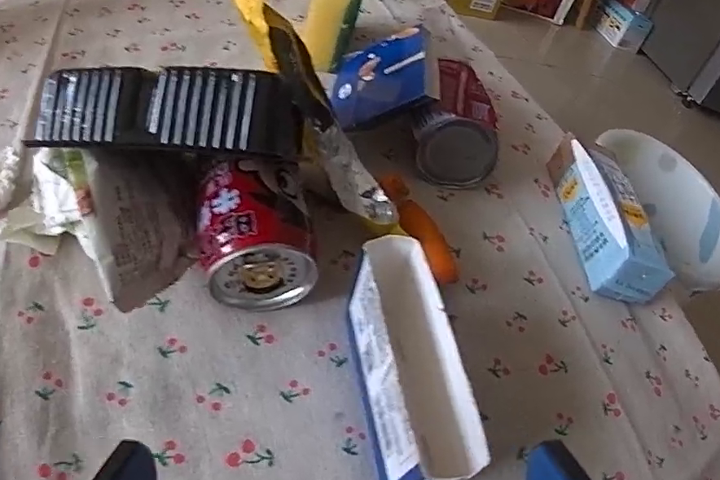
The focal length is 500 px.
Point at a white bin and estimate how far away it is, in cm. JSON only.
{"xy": [678, 208], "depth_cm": 45.9}
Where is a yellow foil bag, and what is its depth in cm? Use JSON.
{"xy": [312, 118], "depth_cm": 22.4}
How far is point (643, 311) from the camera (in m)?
0.290
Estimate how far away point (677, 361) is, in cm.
27.6
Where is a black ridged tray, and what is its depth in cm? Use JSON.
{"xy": [165, 114], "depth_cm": 16.6}
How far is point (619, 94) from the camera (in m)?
1.174
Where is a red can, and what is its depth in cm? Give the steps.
Position in the image: (255, 232)
Opposite edges: (198, 238), (311, 234)
Size in pixels = √((311 - 198)² + (238 - 234)²) = 113 px
Physical size ≈ 4.7 cm
Depth = focal length · physical size / size in pixels = 500 · 4.7 / 113 = 20.8 cm
